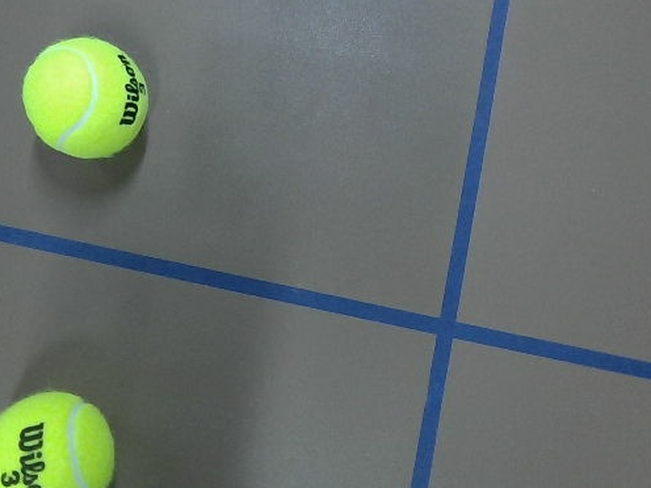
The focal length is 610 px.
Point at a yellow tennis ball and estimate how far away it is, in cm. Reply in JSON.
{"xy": [84, 88], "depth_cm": 32.2}
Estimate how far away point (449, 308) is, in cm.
37.1
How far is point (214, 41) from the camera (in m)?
0.394
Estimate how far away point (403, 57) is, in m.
0.395
